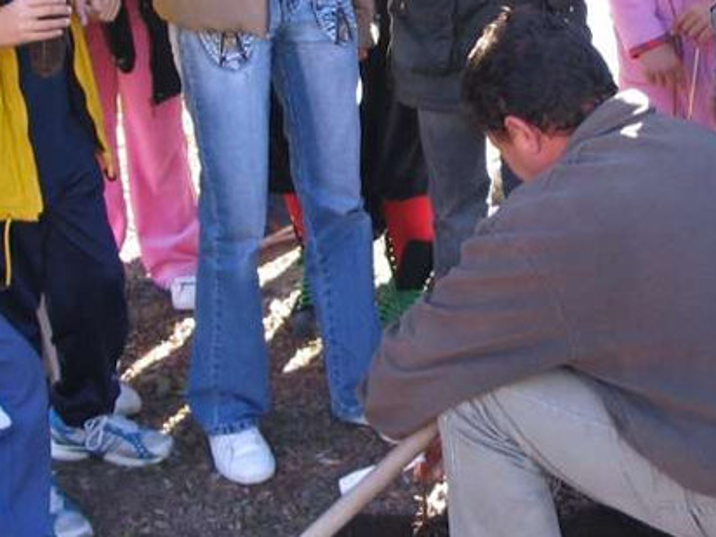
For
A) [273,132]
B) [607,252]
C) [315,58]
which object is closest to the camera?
[607,252]

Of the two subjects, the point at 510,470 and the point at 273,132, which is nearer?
the point at 510,470

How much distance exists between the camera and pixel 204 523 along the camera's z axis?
3.90 metres

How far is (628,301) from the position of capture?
2.76 m

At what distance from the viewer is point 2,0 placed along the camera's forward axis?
12.0 feet

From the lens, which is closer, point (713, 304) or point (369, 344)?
point (713, 304)

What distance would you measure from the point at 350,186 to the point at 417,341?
1.08 meters

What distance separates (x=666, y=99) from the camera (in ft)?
14.1

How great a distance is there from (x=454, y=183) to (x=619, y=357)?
53.7 inches

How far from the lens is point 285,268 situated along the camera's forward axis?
5223mm

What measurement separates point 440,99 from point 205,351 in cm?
82

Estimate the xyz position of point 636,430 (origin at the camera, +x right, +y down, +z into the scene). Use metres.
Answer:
(0.49, 0.28, 2.88)

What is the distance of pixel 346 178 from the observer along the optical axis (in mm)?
3968

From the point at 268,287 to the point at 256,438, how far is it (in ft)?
3.64

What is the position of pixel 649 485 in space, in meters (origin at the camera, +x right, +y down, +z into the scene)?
(0.52, 0.39, 2.94)

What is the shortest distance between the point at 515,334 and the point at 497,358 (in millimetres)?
61

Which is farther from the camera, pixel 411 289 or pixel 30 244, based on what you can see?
pixel 411 289

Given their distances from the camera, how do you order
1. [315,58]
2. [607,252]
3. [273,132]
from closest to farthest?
[607,252], [315,58], [273,132]

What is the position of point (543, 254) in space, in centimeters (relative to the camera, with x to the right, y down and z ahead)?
(31, -2, 275)

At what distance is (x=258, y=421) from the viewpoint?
4196 millimetres

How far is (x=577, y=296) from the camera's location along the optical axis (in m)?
2.77

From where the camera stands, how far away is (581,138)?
285 centimetres

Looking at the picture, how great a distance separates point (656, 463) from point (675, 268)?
375 mm
